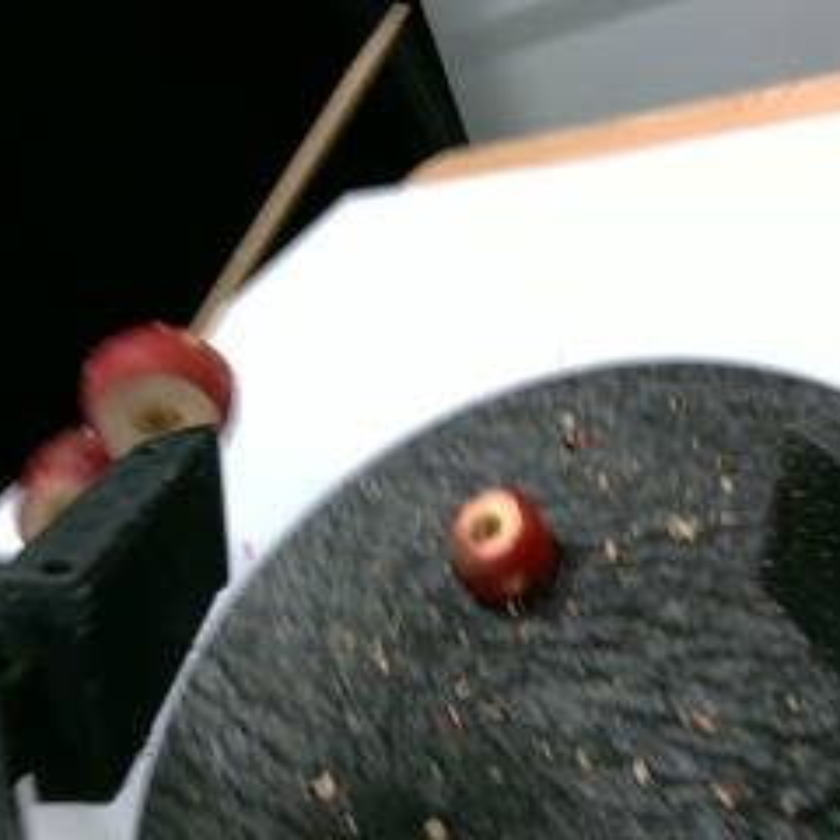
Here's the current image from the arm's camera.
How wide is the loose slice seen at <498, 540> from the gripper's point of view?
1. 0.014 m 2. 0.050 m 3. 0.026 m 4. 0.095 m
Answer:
3
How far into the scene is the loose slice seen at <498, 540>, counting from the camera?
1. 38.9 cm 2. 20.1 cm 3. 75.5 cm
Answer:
2
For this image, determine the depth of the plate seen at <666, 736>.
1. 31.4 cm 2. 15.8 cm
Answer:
2
